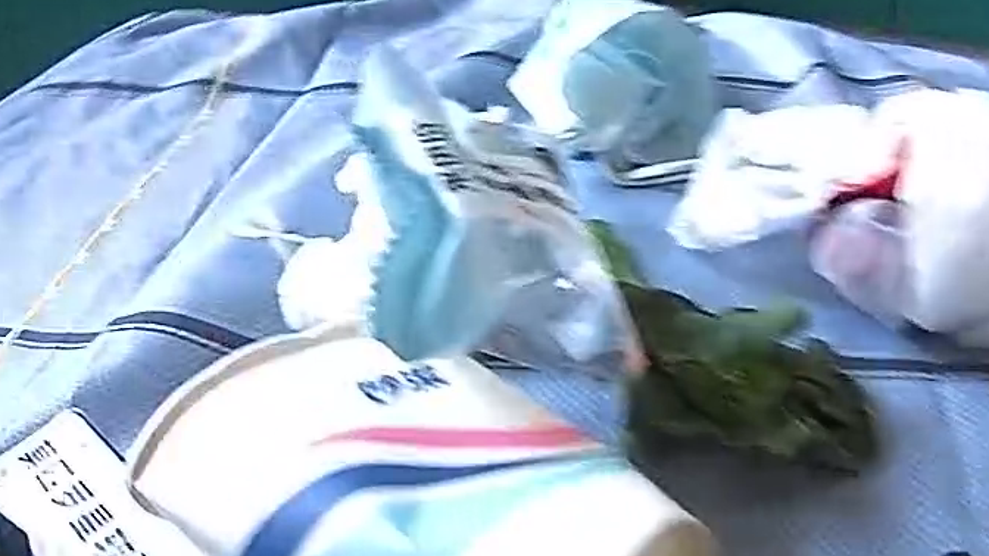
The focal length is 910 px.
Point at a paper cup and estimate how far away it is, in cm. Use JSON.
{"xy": [442, 536], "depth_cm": 13.7}
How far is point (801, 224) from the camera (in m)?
0.234
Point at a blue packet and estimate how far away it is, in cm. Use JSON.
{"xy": [427, 224], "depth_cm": 16.0}
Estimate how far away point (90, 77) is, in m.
0.397
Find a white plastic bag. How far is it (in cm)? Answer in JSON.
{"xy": [972, 209], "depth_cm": 19.4}
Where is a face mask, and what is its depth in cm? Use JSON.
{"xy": [626, 62], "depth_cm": 29.7}
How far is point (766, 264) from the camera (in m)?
0.268
